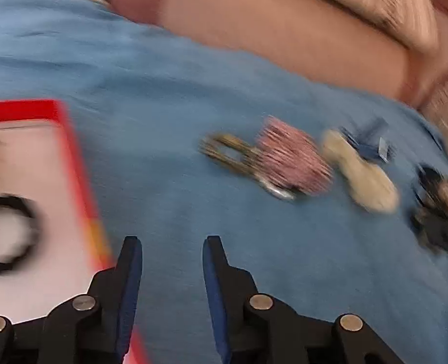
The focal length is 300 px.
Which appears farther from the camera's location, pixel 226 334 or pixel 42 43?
pixel 42 43

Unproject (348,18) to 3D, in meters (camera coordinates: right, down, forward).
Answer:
(0.293, -0.353, 0.551)

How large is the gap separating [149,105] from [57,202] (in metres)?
0.159

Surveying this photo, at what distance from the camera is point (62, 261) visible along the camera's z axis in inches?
6.44

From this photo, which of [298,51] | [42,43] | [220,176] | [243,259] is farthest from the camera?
[298,51]

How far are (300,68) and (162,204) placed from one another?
0.495 metres

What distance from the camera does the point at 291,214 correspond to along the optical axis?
291mm

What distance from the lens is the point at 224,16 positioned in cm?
50.0

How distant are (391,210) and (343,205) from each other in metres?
0.110

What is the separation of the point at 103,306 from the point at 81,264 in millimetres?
111

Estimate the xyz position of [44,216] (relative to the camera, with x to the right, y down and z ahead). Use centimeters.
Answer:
(-12.1, 2.5, 17.6)

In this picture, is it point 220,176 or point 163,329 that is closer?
point 163,329

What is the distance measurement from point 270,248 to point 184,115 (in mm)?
168

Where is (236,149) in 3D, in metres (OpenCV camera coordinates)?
(0.014, -0.034, 0.315)

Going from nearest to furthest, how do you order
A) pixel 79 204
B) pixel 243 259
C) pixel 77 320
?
pixel 77 320 < pixel 79 204 < pixel 243 259

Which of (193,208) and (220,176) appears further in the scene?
(220,176)

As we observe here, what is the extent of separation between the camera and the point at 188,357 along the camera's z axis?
16.5 cm

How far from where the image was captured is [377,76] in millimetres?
646

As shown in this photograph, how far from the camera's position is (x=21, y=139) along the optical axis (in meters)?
0.204

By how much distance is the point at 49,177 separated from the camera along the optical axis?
0.196 metres

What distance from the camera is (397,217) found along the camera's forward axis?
37.3cm

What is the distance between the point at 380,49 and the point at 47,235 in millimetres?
760

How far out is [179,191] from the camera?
249mm
